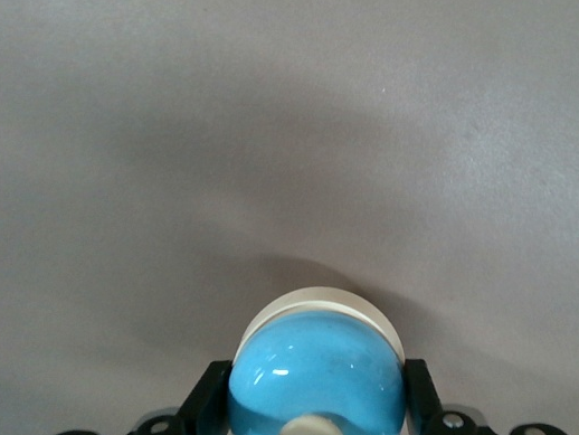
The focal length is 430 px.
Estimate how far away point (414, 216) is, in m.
0.177
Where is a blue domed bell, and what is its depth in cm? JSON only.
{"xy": [316, 393], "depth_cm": 11.8}
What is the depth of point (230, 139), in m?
0.174
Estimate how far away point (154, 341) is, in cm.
19.0
